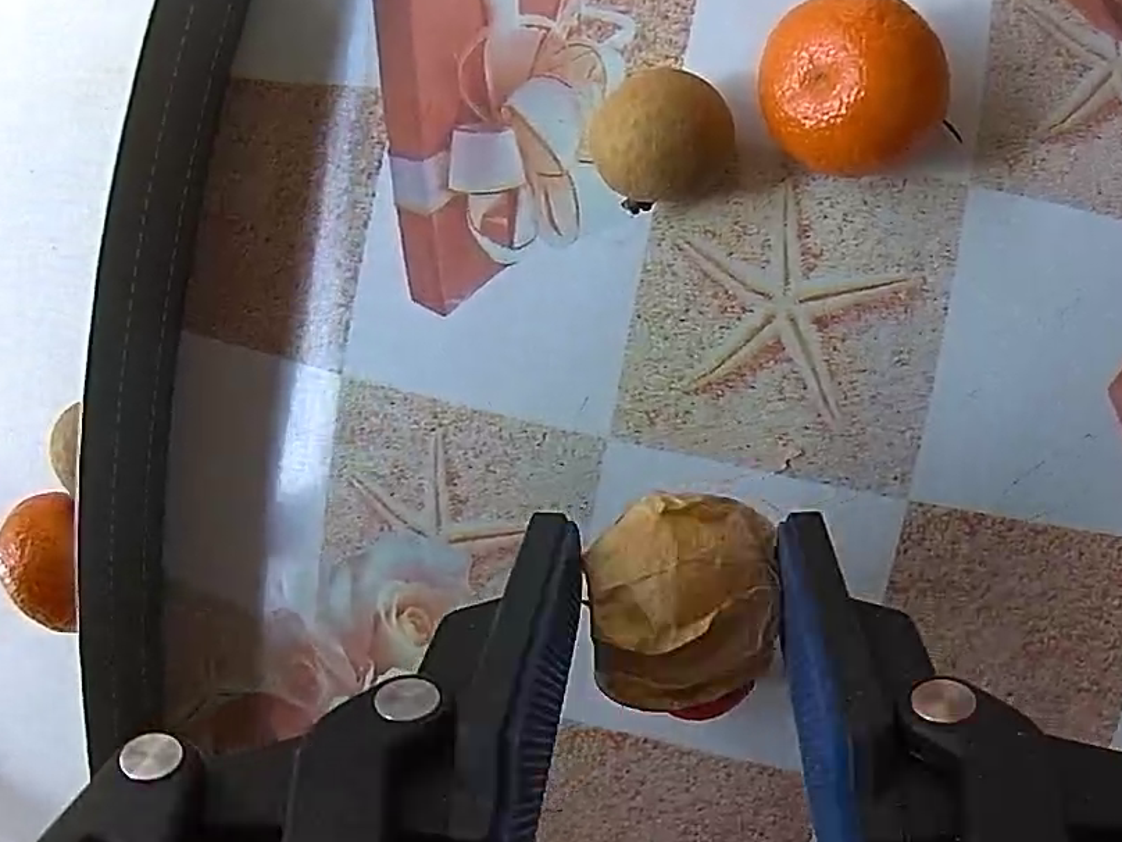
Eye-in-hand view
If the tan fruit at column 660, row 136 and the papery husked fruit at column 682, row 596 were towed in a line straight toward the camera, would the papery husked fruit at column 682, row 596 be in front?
yes
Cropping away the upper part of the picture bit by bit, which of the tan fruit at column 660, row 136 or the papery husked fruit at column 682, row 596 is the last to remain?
the papery husked fruit
